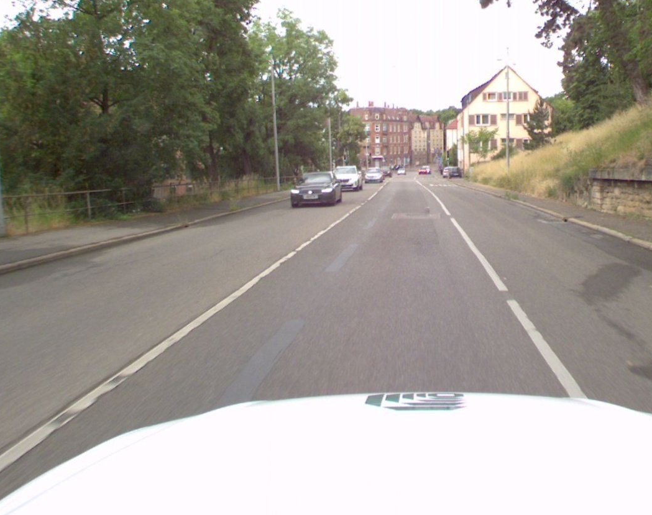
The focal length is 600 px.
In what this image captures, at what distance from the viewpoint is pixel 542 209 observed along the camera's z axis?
64.4ft

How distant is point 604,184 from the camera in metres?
17.1

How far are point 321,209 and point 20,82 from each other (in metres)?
10.5

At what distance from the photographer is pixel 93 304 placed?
7.73m

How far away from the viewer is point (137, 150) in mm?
19877

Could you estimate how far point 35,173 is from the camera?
55.4 feet

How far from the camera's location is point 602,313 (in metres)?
6.03

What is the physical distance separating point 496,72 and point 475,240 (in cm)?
6460

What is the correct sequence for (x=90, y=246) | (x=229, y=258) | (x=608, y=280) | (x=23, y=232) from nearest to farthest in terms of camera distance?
(x=608, y=280) → (x=229, y=258) → (x=90, y=246) → (x=23, y=232)

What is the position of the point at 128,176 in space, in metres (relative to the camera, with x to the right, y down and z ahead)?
(-6.26, -2.71, 20.47)

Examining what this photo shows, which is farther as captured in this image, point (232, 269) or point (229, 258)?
point (229, 258)

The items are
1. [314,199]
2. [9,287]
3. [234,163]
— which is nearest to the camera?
[9,287]

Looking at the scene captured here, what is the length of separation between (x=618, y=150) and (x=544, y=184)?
9.54 metres

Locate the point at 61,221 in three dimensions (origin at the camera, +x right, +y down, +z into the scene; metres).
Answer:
(-6.76, -1.04, 16.86)

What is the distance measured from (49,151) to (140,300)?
40.4ft

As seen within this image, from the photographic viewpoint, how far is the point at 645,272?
8.24 meters

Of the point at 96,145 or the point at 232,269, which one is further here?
the point at 96,145

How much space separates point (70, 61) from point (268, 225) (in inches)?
302

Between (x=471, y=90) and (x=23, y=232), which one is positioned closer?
(x=23, y=232)

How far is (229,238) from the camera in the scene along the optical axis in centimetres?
1398

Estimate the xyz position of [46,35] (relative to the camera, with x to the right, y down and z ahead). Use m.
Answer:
(-8.29, -6.65, 18.60)

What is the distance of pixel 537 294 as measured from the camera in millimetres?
6999

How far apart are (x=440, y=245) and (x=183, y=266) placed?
461 centimetres
